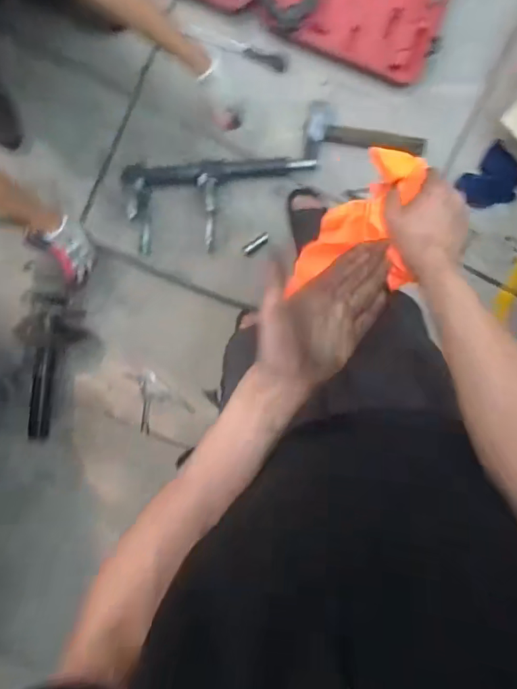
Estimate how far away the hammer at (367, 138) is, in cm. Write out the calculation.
Edges: (303, 134), (425, 140)
Physical size across the line of sight: about 31.9 cm
Size in the image = sqrt((425 - 303)^2 + (140 - 134)^2) = 122 px
Focal length: about 490 px
Distance = focal length * physical size / size in the image = 490 * 31.9 / 122 = 128.1 cm
